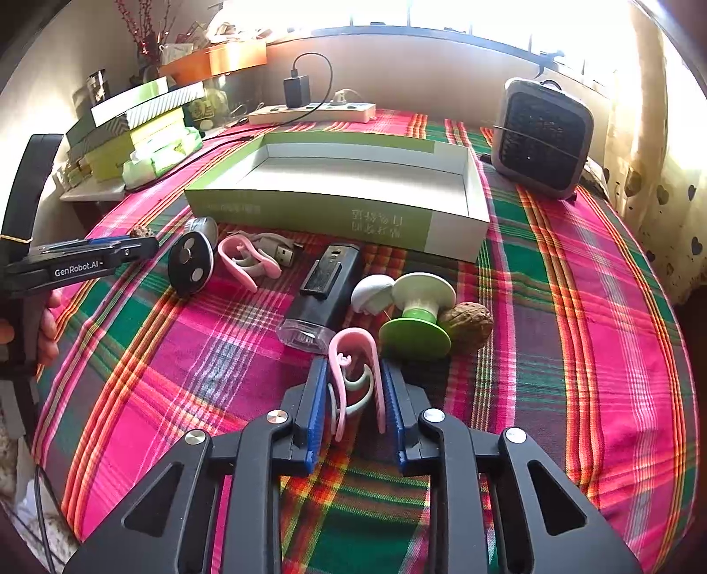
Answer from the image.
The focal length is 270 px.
Input: i need the depth for point column 419, row 159
Output: 26.3 centimetres
Input: what depth is point column 463, row 164 at
Output: 25.0 centimetres
Input: Work out whether point column 471, row 172 or point column 411, row 325 is the more distant one.
Output: Point column 471, row 172
Input: From the camera, how far is point column 310, row 76?
Output: 51.7 centimetres
Input: What's the spatial distance between point column 419, row 159 and point column 411, row 325?
Output: 22.6 centimetres
